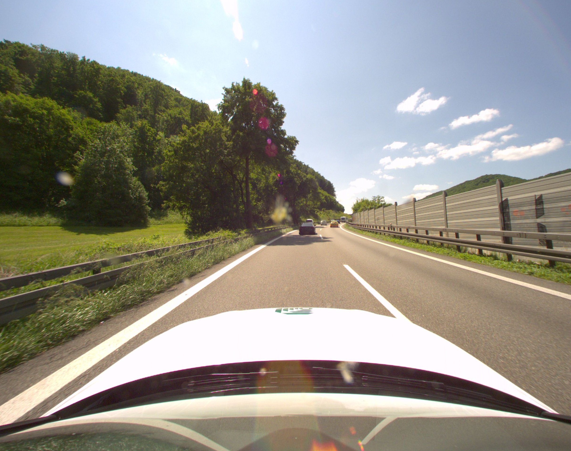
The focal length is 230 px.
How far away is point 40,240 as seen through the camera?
23.8 metres

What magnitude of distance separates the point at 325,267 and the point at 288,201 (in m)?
59.5

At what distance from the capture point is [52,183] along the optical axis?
128 feet

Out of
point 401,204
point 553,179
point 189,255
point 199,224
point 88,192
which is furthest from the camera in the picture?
point 88,192

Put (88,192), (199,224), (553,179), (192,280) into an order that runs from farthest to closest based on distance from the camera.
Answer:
(88,192)
(199,224)
(553,179)
(192,280)

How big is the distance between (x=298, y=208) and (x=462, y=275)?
233ft

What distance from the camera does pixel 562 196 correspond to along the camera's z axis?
24.5 feet

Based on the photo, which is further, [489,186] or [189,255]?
[489,186]

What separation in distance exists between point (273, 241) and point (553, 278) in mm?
14107

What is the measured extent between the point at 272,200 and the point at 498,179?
37862mm

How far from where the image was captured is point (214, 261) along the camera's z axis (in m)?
8.65

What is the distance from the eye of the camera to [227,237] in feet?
40.3

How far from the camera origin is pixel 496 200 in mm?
10021

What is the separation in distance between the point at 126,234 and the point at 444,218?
3608 cm

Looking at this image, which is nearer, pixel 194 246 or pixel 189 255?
pixel 189 255

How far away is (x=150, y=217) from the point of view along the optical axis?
46220 mm

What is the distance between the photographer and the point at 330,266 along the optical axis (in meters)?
7.60

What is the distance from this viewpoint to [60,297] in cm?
325

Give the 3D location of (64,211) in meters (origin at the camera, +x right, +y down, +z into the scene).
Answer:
(-38.09, -2.45, 40.44)

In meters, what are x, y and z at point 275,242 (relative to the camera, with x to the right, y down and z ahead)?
(-0.70, 1.21, 16.85)

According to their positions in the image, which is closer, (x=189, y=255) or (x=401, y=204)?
(x=189, y=255)

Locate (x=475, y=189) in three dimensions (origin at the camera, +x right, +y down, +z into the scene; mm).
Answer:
(9551, -1768, 11249)

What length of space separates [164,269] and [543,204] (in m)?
12.6
